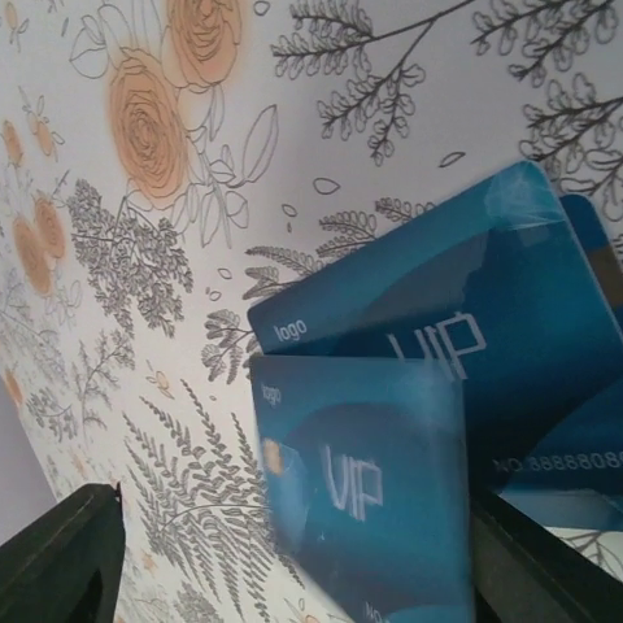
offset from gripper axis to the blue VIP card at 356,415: right by 0.5 inches, up by 0.6 inches
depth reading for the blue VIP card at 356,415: 3.8 inches
